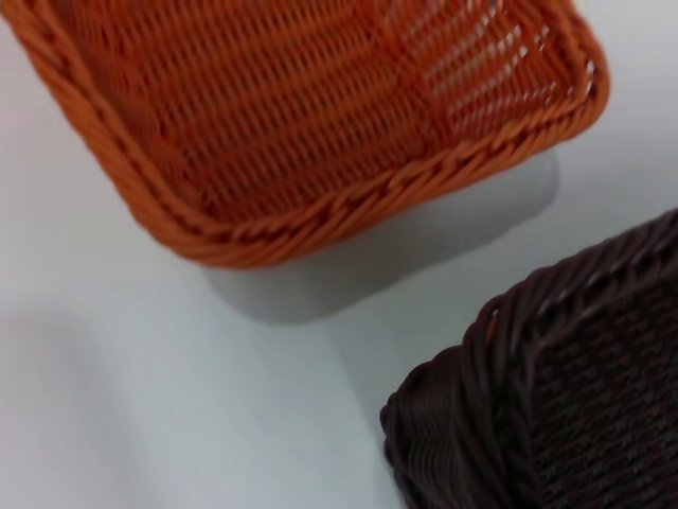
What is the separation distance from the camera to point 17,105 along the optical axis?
11.29 inches

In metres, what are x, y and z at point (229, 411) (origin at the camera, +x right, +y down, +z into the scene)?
(-0.049, 0.065, 0.268)

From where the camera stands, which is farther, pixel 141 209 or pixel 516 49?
pixel 516 49

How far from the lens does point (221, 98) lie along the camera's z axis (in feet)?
0.97

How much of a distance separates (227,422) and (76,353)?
6.7 centimetres

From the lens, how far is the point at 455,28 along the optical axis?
0.999 feet

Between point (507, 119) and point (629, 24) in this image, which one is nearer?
point (507, 119)

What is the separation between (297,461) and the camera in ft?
0.88

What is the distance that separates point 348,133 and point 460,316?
103 millimetres

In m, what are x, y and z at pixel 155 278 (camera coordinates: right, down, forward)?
(-0.082, 0.010, 0.278)

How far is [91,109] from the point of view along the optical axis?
201mm

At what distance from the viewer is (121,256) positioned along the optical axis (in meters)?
0.28

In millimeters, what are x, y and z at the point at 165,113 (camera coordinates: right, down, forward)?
(-80, -63, 288)

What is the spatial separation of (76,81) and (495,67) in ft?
0.58

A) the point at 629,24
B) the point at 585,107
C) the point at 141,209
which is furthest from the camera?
the point at 629,24

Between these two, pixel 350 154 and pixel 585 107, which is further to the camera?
pixel 350 154

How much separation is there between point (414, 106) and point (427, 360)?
0.12m

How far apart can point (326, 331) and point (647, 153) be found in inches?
8.74

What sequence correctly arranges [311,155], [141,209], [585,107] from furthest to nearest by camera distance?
[311,155] > [585,107] > [141,209]

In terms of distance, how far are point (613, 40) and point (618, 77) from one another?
0.03m

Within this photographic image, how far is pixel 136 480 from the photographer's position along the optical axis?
252 mm

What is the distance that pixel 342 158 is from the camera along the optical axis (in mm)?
302

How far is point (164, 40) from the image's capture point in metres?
0.30
